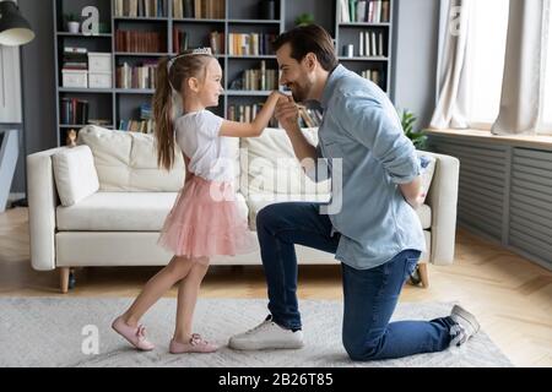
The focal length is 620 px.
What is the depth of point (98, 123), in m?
5.695
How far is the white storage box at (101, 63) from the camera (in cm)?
550.0
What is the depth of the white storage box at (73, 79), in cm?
547.7
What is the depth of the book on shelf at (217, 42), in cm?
563.3
